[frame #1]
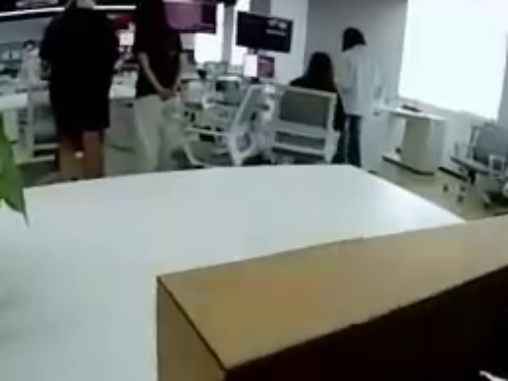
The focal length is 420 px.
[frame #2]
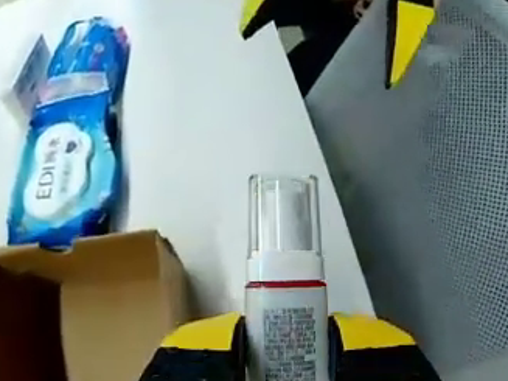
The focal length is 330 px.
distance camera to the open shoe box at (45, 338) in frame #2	0.7 ft
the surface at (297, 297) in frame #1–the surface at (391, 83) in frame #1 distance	21.0 ft
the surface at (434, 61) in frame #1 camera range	17.4 ft
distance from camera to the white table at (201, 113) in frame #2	1.2 ft
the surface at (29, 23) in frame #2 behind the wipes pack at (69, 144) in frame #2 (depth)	0.6 ft
